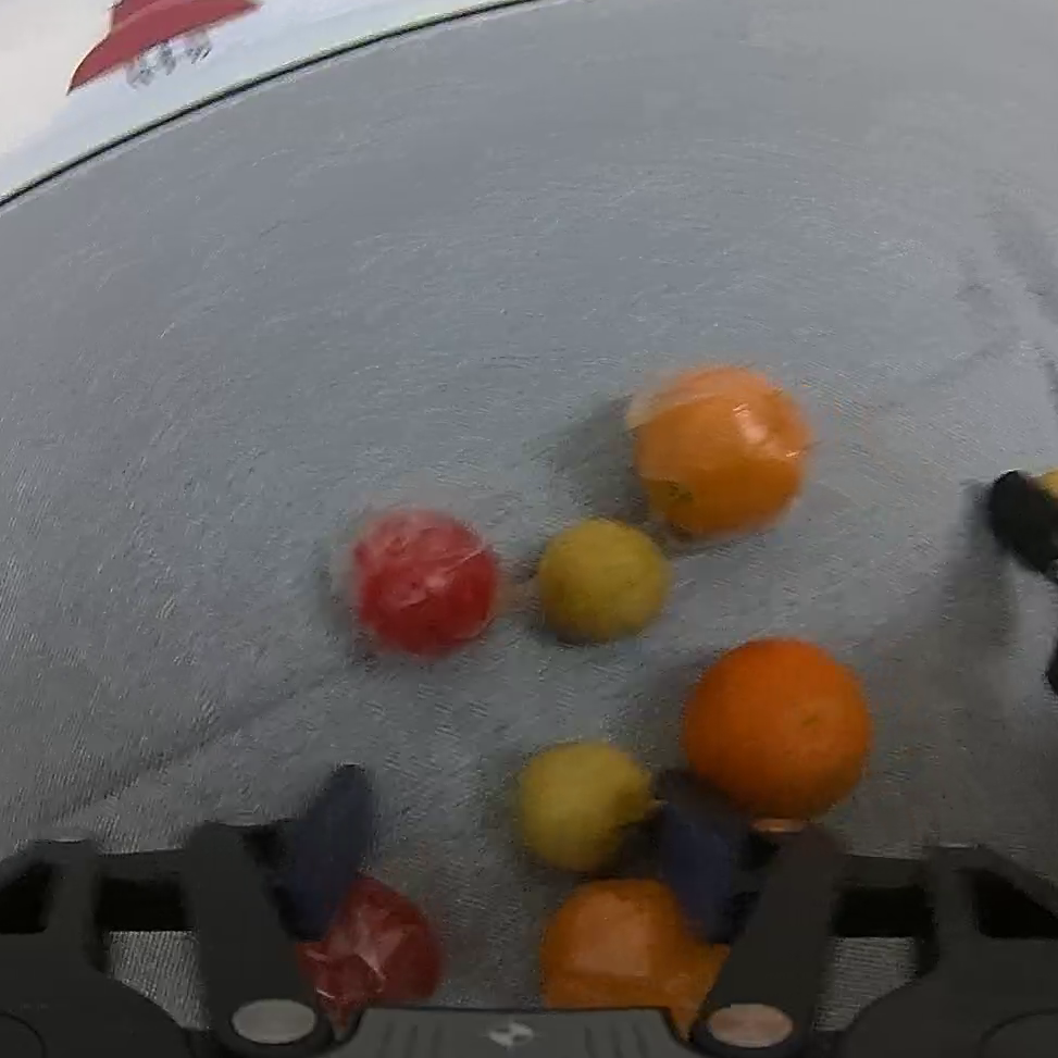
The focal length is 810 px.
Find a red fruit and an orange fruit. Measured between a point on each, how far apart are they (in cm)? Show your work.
Red fruit: at (421, 569), depth ≈ 15.3 cm
Orange fruit: at (778, 721), depth ≈ 14.1 cm
Offset across the image ≈ 7.1 cm
Depth offset = 15.3 − 14.1 = 1.2 cm
Distance = √(offset across the image² + depth offset²) = √(7.1² + 1.2²) = 7.2 cm
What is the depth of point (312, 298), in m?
0.197
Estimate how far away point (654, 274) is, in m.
0.200
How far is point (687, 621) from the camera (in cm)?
17.1
